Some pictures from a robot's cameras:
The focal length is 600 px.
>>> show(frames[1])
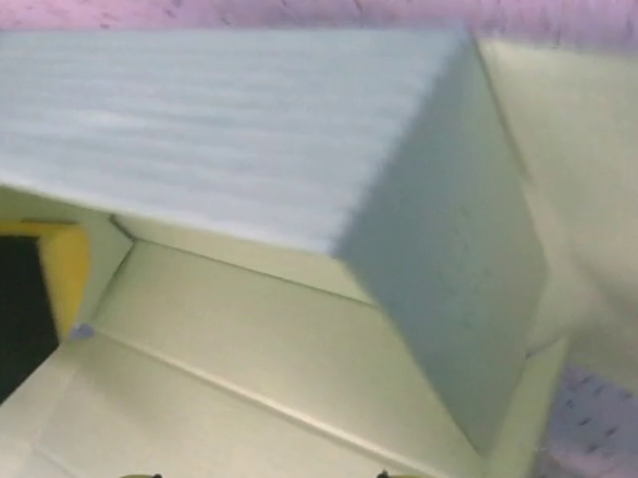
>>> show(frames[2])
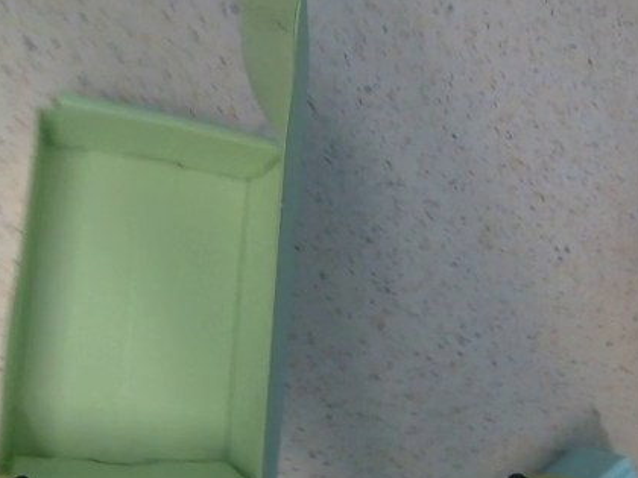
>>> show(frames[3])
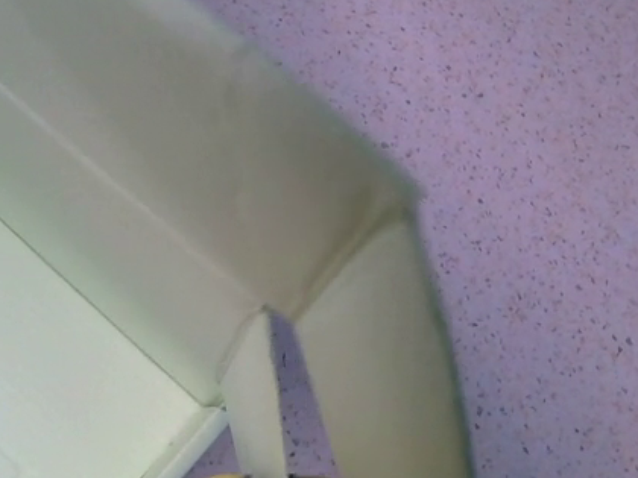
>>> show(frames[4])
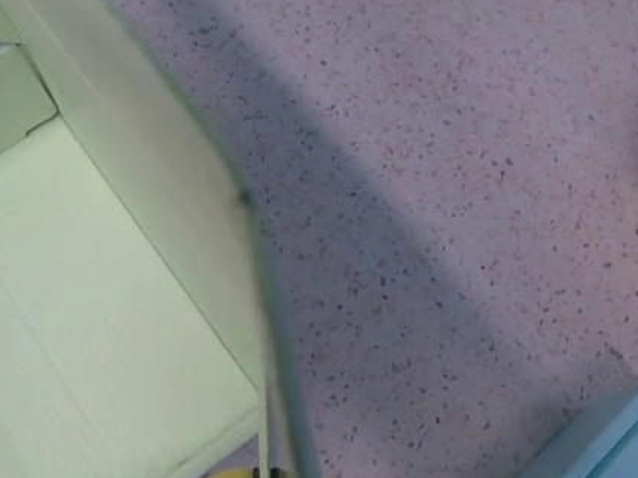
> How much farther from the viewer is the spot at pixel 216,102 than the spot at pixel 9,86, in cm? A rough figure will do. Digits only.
8
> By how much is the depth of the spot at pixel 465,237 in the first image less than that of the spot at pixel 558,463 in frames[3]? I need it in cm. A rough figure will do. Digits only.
21
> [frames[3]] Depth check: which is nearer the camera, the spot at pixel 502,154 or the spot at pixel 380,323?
spot at pixel 380,323
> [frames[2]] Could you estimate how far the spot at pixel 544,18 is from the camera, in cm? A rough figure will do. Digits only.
42
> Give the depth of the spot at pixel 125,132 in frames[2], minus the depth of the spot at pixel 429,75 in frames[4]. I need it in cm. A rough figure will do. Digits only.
-7
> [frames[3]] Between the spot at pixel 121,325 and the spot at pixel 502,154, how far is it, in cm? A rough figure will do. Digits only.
26
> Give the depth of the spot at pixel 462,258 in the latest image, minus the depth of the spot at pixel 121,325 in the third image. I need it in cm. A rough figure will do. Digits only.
9
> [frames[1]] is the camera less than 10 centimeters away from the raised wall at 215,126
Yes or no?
Yes.
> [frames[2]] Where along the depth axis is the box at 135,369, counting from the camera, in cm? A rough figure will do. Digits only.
26
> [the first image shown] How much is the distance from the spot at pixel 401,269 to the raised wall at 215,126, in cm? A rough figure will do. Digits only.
3
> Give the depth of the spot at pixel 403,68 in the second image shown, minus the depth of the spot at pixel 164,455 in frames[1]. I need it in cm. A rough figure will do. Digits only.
16
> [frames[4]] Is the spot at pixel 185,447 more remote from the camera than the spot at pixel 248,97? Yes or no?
No.
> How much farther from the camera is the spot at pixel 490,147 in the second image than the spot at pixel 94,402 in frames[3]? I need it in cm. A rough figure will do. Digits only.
19
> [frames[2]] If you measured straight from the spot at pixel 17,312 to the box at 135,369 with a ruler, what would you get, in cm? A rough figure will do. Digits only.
6
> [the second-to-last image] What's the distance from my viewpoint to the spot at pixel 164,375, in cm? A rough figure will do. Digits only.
20
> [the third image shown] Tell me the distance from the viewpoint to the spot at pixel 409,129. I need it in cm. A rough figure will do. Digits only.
36
